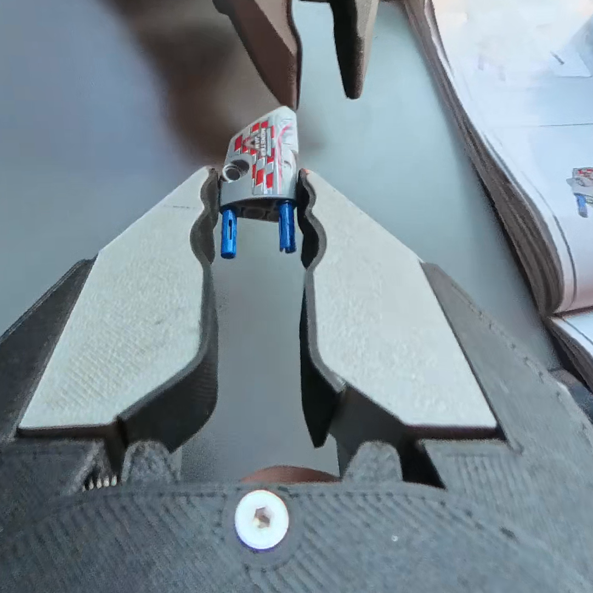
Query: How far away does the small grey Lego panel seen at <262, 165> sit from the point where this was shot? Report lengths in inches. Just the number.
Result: 5.2
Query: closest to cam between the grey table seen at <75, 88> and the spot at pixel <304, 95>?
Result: grey table seen at <75, 88>
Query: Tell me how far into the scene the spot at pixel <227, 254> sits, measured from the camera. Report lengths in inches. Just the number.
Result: 5.1
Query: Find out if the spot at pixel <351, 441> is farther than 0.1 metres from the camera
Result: no
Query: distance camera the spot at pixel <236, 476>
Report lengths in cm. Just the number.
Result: 15.3
